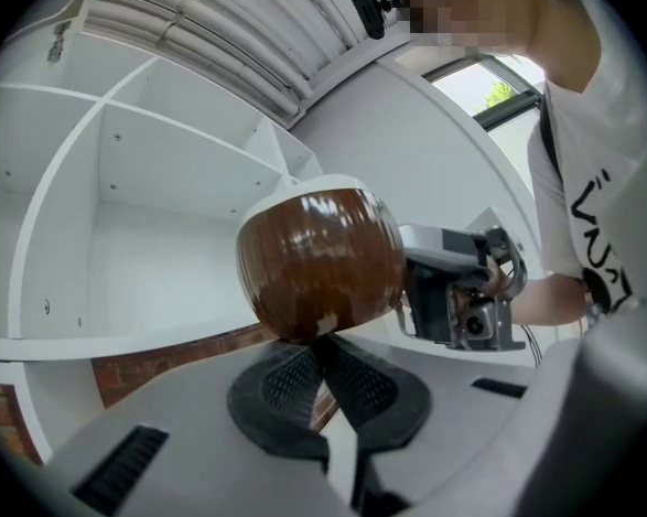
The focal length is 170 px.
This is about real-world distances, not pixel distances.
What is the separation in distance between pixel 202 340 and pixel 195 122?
67.2 cm

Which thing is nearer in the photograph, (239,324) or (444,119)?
(239,324)

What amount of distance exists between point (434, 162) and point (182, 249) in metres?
1.153

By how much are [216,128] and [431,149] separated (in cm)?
104.1

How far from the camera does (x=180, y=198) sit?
0.319 meters

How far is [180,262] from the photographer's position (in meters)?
0.330

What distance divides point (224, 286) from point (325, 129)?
1.329 metres

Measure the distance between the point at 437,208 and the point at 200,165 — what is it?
0.969m

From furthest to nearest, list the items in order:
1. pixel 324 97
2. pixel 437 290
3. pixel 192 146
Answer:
pixel 324 97, pixel 192 146, pixel 437 290

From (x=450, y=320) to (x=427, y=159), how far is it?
0.973 meters

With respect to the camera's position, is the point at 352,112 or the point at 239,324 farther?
the point at 352,112

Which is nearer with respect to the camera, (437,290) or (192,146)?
(437,290)

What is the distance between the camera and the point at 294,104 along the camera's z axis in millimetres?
933

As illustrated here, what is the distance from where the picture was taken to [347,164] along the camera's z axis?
1.007 metres

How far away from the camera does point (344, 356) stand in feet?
0.279

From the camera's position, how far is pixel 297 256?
0.082 meters

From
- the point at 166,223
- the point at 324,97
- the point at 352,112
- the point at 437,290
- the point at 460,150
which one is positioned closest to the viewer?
the point at 437,290

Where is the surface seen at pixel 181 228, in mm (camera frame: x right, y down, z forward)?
(-373, -74, 353)

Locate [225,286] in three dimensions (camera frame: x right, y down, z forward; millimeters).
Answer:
(-266, 77, 412)

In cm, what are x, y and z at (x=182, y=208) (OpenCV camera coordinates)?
(-37.6, -12.8, 35.1)

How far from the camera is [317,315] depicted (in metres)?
0.087

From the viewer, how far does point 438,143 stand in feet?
2.308

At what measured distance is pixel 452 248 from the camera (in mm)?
107
